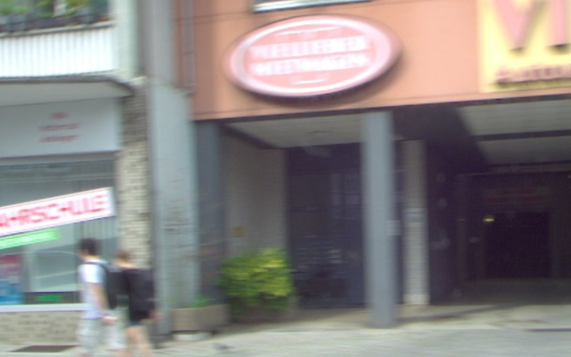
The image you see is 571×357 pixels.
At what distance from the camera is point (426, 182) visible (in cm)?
1533

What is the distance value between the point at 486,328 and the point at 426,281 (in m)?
3.85

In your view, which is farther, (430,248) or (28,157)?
(430,248)

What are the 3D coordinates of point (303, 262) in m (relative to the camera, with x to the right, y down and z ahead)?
(0.45, 1.83, 16.11)

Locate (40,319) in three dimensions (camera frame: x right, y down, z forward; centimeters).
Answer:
(-397, 225, 1209)

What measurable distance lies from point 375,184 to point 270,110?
2.20 metres

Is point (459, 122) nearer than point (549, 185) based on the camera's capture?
Yes

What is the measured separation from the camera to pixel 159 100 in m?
11.9

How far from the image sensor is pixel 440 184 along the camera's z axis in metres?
17.7

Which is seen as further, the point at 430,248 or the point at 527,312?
the point at 430,248

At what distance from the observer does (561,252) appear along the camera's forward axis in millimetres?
24106

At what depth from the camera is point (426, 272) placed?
1492 cm

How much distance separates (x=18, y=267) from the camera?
12875 mm

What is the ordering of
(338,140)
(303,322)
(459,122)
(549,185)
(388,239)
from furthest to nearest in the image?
(549,185) → (338,140) → (459,122) → (303,322) → (388,239)

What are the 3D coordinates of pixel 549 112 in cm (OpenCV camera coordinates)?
(472, -116, 1234)

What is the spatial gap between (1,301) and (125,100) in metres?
4.03

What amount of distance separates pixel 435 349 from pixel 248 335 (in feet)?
11.0

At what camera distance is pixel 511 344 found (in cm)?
934

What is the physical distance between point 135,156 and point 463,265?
13.2 meters

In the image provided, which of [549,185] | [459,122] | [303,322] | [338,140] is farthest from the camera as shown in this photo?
[549,185]

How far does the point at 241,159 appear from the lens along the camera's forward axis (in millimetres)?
14983

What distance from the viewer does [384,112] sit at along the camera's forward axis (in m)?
11.8

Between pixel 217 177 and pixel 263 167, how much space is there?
11.5 feet
